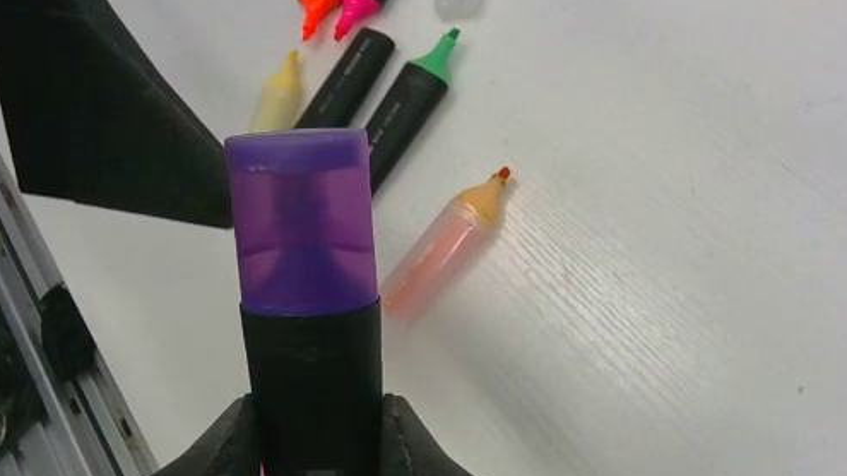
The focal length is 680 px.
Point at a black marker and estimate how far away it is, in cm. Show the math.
Position in the image: (418, 89)
Opposite edges: (387, 91), (427, 118)
Apparent size = √((427 − 387)² + (118 − 91)²) = 48 px
Real size ≈ 2.4 cm
Distance = focal length × real size ÷ apparent size = 680 × 2.4 ÷ 48 = 34.0 cm
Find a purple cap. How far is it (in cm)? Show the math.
Position in the image: (300, 184)
Opposite edges: (295, 130), (312, 314)
Apparent size = √((312 − 295)² + (314 − 130)²) = 185 px
Real size ≈ 3.3 cm
Distance = focal length × real size ÷ apparent size = 680 × 3.3 ÷ 185 = 12.1 cm
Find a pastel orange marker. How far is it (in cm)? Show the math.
Position in the image: (467, 221)
Opposite edges: (429, 229), (468, 262)
Apparent size = √((468 − 429)² + (262 − 229)²) = 51 px
Real size ≈ 2.3 cm
Distance = focal length × real size ÷ apparent size = 680 × 2.3 ÷ 51 = 30.7 cm
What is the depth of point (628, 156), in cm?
29.1
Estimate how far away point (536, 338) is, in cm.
29.2
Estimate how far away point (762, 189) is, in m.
0.26
